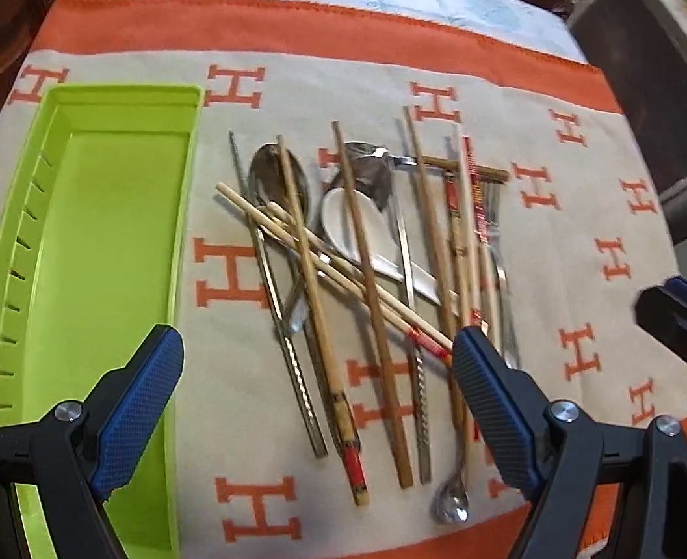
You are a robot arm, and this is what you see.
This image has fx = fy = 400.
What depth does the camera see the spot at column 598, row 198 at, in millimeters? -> 348
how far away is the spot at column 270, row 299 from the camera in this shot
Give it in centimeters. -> 24
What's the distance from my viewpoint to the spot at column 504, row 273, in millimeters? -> 289
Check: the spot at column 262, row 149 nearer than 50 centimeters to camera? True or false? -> True
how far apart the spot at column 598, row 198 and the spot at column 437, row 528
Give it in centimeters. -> 34
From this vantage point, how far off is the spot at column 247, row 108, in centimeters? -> 28
